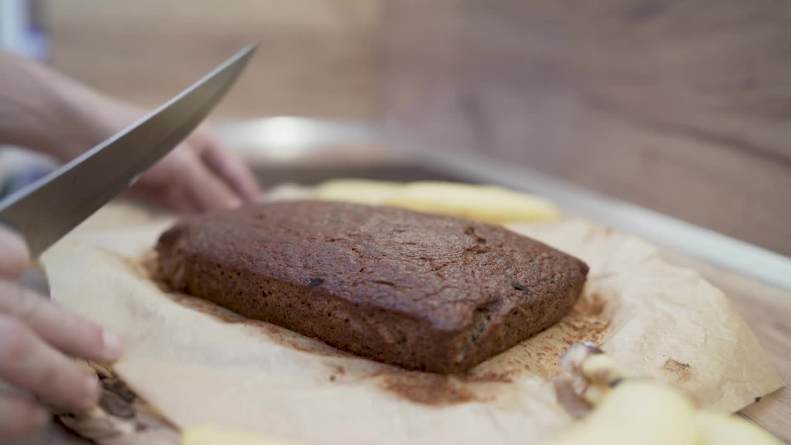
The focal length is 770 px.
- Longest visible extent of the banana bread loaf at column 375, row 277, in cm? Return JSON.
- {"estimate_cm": 20.9}
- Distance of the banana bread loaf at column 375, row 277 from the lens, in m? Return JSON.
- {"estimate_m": 0.366}
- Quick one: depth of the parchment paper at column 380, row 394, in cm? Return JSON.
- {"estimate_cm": 33.3}
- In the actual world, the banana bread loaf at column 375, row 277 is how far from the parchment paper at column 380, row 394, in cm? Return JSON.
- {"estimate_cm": 5.9}
